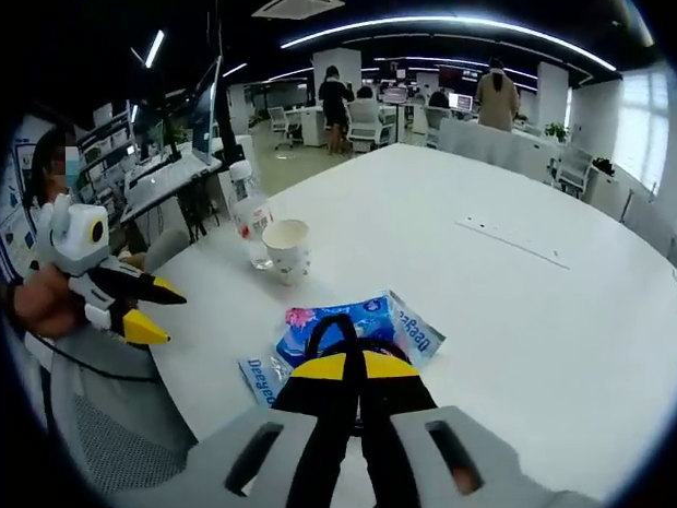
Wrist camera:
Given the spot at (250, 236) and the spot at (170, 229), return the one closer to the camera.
spot at (250, 236)
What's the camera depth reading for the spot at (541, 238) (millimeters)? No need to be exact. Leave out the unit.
381
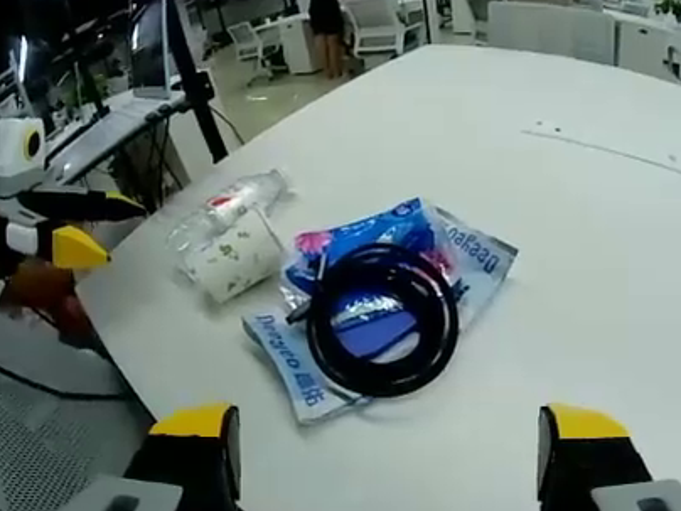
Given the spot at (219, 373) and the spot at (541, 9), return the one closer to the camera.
spot at (219, 373)
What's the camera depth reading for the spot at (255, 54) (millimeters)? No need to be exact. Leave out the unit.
4035
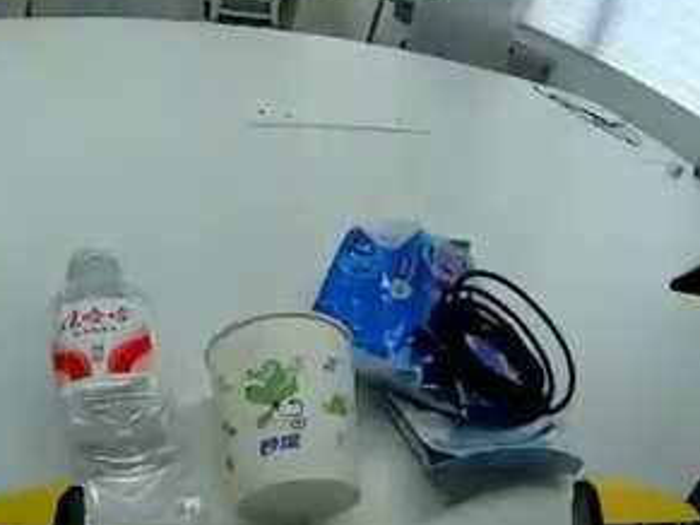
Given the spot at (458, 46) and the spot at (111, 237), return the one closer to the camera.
spot at (111, 237)
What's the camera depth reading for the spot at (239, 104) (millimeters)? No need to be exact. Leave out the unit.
624
